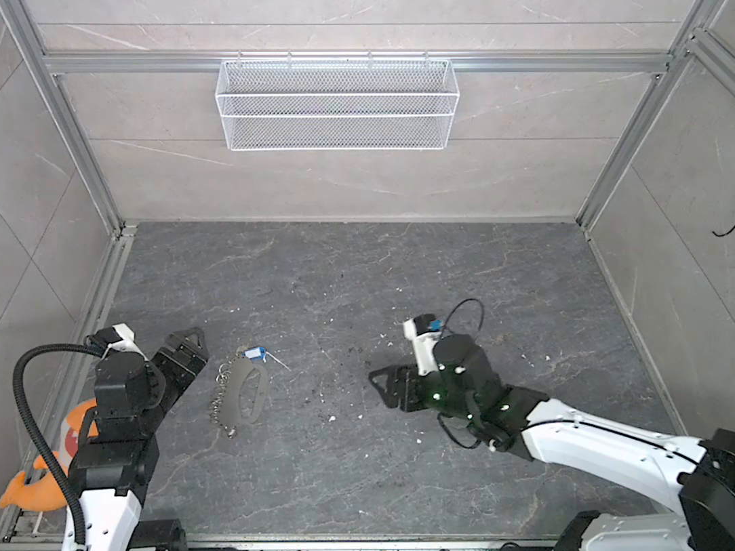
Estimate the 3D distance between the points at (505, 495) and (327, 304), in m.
0.491
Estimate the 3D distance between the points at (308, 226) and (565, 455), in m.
0.797
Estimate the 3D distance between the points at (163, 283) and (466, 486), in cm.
74.6
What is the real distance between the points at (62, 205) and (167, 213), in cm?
26.3
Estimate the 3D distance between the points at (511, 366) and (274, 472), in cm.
50.1
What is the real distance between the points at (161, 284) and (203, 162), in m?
0.293
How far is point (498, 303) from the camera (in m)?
1.081
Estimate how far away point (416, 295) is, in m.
1.090
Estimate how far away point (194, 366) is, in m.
0.712
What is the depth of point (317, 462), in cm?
86.4
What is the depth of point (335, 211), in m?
1.242
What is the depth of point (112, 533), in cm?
49.4
